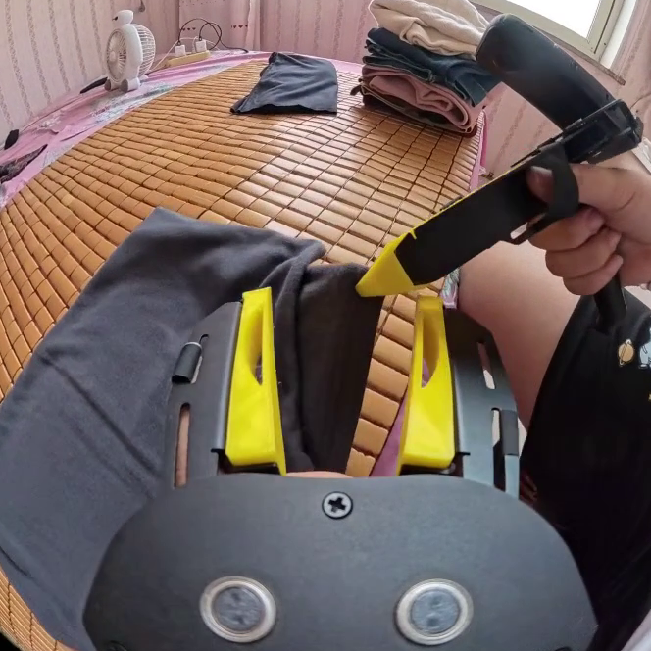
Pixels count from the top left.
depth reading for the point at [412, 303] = 12 in.
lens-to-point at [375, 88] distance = 19 in.
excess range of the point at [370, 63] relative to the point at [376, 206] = 3 in.
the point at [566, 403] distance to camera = 8 in.
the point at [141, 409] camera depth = 9 in.
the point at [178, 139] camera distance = 18 in.
